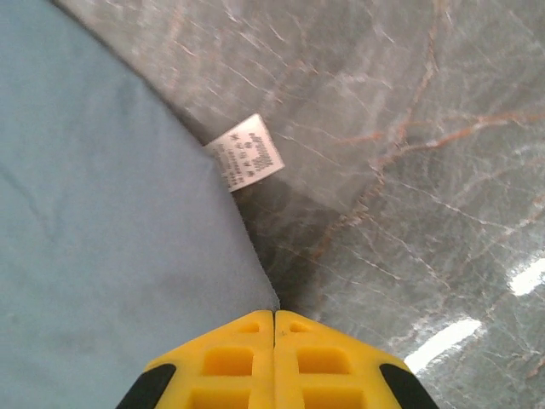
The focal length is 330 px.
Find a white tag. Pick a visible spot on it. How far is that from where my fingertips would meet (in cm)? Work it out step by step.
Where the fingertips would meet: at (277, 327), depth ≈ 9.3 cm
White tag: at (244, 152), depth ≈ 16.9 cm
Ahead = object depth − fingertip depth = 16.9 − 9.3 = 7.6 cm
Right of the fingertips ≈ -1.6 cm
Down from the fingertips ≈ -6.0 cm
Total distance = √(ahead² + right² + down²) = √(7.6² + (-1.6)² + (-6.0)²) = 9.8 cm
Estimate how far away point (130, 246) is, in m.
0.201
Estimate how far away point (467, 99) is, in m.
0.131
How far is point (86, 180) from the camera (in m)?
0.208
